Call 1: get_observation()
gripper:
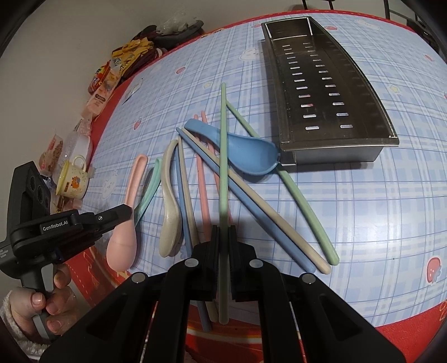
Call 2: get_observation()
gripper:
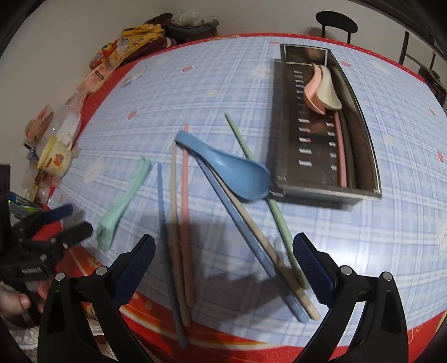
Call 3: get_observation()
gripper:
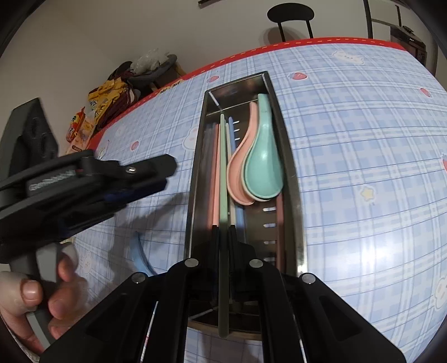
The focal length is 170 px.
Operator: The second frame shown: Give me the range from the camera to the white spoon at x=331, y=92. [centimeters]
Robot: 18.0cm.
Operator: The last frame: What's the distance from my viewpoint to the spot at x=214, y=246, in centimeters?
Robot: 9.6cm.
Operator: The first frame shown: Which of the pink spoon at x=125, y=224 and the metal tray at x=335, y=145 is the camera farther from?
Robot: the pink spoon
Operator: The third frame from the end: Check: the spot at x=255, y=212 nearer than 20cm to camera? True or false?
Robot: true
